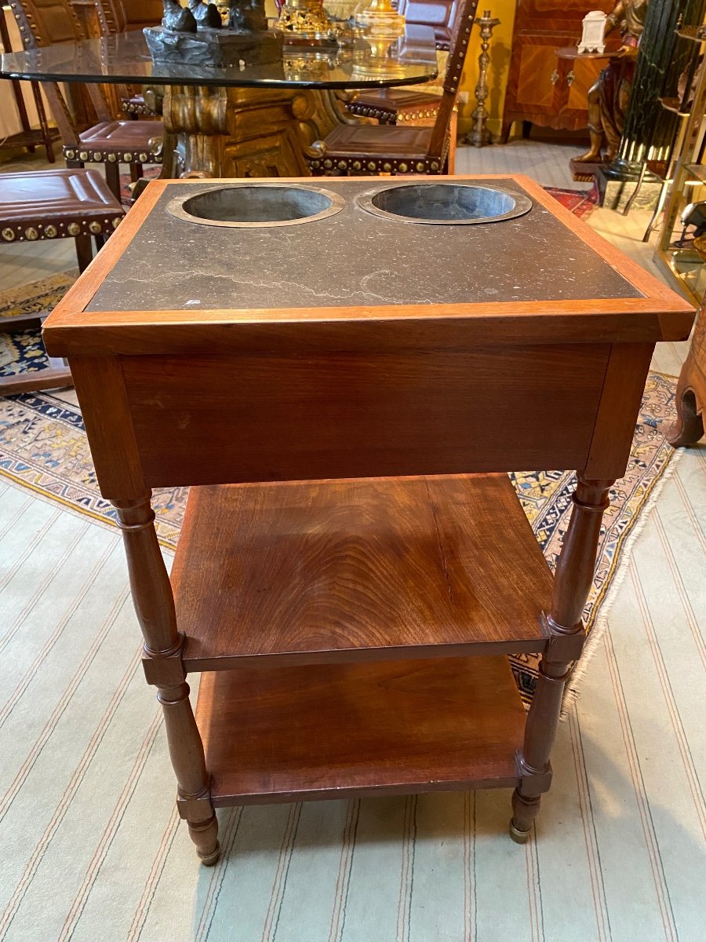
The dark marble tabletop at pixel (354, 260) or the decorative metal stand at pixel (482, 85) bigger?

the decorative metal stand

Held next to each other, which is bigger, the mahogany side panel at pixel (363, 411) or the circular metal insert at pixel (257, 206)?

the mahogany side panel

I'd like the distance from the camera to the dark marble tabletop at pixel (354, 260).

around 0.907 m

Need the closer of the circular metal insert at pixel (257, 206) and the mahogany side panel at pixel (363, 411) to the camera.

the mahogany side panel

